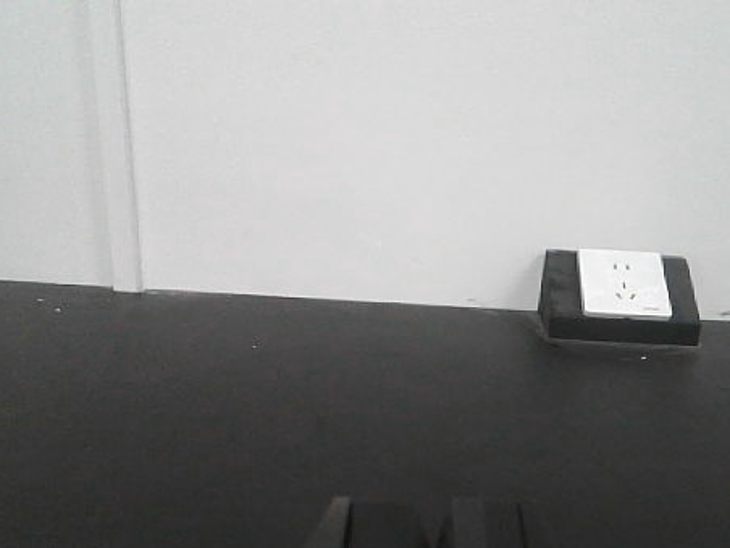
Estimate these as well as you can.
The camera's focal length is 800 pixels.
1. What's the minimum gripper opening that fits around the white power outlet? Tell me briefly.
Around 84 millimetres, I'd say.
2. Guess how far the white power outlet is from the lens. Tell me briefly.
Roughly 777 millimetres from the viewpoint.
